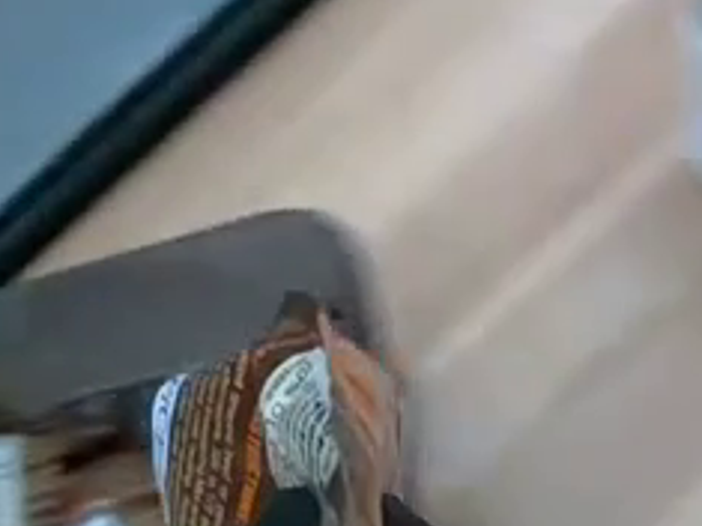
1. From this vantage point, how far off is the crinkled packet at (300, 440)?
4.3 inches from the camera.
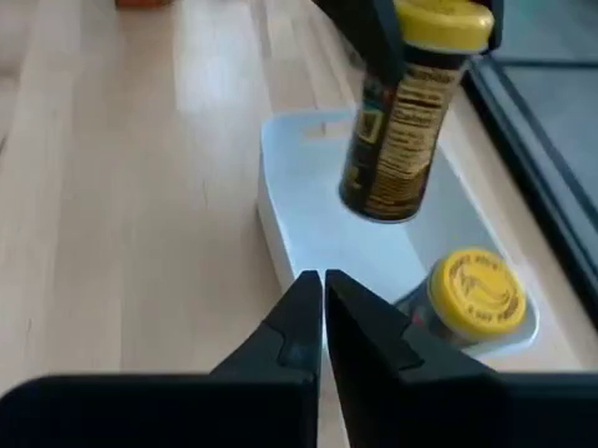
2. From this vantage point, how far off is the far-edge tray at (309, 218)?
13.6 inches from the camera.
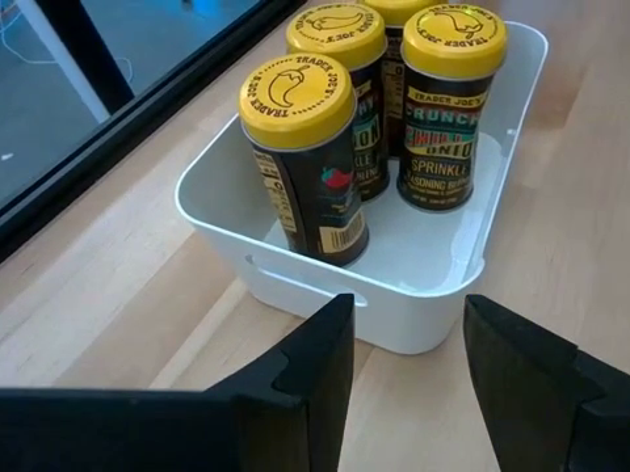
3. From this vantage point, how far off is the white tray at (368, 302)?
6.8 inches from the camera.
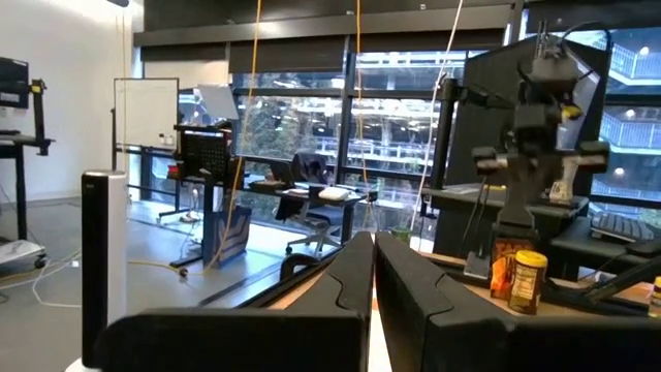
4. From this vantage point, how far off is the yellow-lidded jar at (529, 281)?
23.5 inches from the camera.
